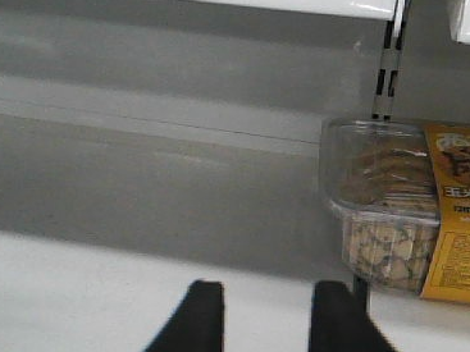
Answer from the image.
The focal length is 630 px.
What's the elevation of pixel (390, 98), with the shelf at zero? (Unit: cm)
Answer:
7.9 cm
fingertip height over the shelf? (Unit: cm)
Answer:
25.3 cm
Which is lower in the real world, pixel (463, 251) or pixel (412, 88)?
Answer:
pixel (463, 251)
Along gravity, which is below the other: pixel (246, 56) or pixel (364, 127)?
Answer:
pixel (364, 127)
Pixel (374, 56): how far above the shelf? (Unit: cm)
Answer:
12.2 cm
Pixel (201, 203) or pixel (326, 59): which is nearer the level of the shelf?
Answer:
pixel (201, 203)
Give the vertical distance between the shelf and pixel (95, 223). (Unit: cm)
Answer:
0.0 cm
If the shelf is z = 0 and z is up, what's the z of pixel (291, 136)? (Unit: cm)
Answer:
2.2 cm
